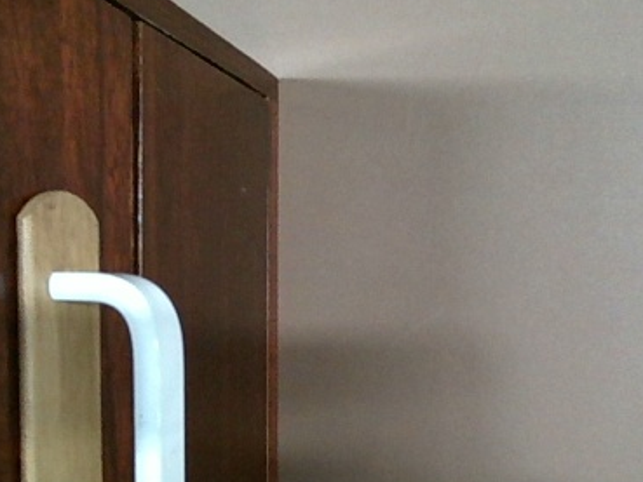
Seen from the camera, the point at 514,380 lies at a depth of 28 cm.
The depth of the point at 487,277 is 29 cm.
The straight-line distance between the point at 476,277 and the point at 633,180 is 7 cm.
